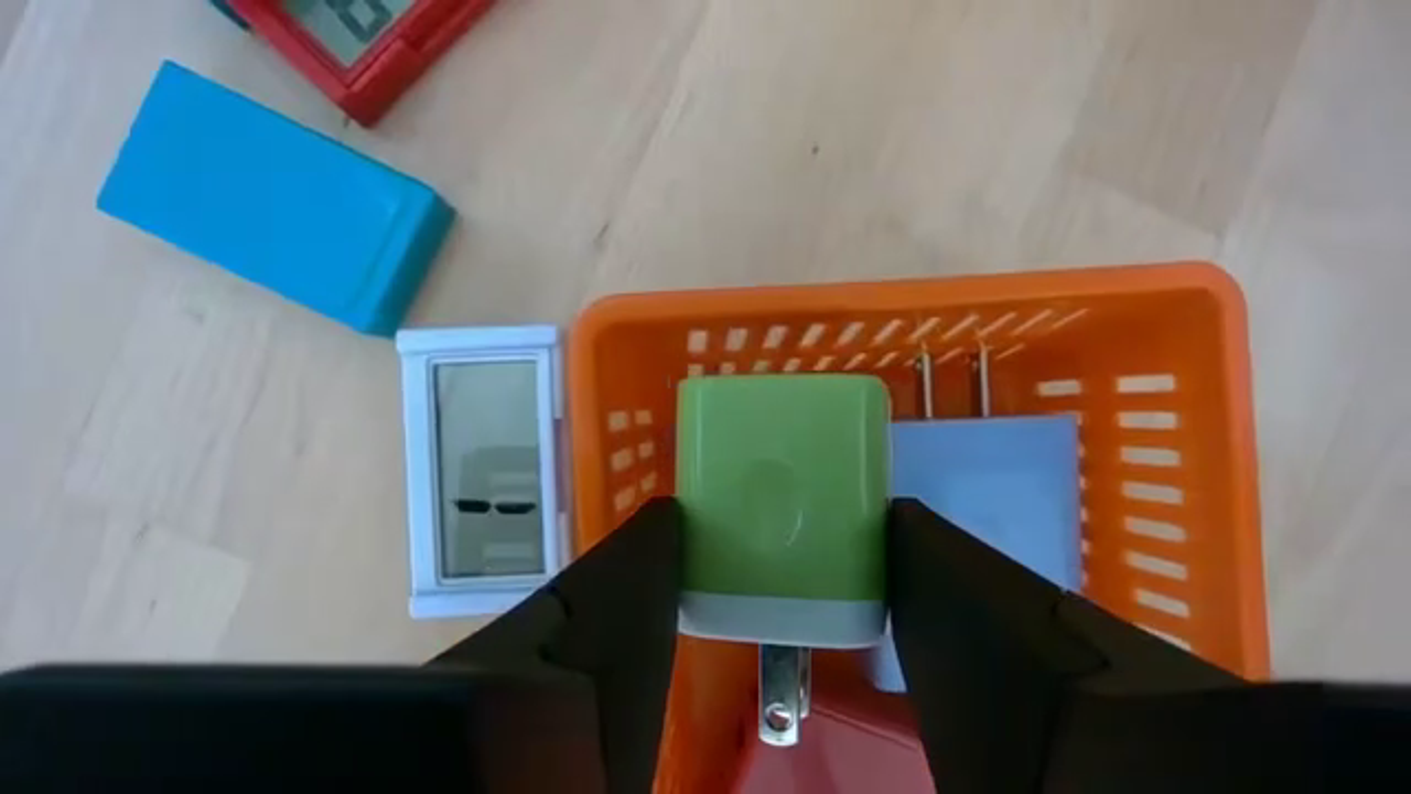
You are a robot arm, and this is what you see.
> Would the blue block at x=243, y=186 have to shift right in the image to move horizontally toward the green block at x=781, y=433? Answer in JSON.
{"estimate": "yes"}
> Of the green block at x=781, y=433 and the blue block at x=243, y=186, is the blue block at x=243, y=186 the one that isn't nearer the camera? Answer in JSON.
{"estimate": "yes"}
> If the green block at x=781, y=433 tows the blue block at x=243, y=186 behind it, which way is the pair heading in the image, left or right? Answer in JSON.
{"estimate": "right"}
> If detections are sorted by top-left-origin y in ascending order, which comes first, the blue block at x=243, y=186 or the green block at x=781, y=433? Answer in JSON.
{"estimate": "the blue block"}
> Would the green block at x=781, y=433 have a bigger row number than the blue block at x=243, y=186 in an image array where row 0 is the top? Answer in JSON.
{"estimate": "yes"}
